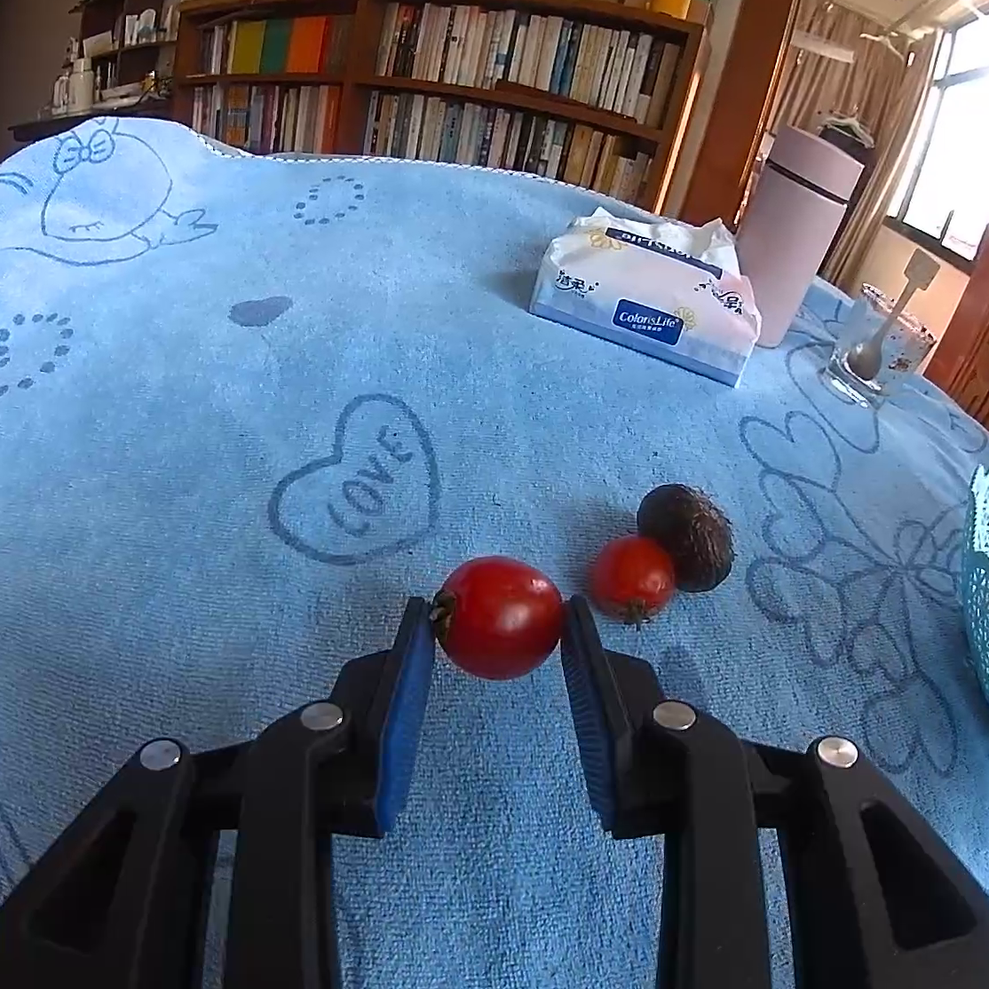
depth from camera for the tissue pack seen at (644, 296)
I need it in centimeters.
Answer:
Approx. 27 centimeters.
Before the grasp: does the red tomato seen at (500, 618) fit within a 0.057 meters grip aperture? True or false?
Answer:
True.
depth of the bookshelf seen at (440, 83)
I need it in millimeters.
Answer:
Approx. 1055 millimeters.
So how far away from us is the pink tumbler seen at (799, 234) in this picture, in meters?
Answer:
Approx. 0.30 meters.
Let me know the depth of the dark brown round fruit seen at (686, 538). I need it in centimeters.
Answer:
Approx. 16 centimeters.
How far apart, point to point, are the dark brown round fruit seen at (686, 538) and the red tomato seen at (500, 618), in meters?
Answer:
Approx. 0.08 meters.
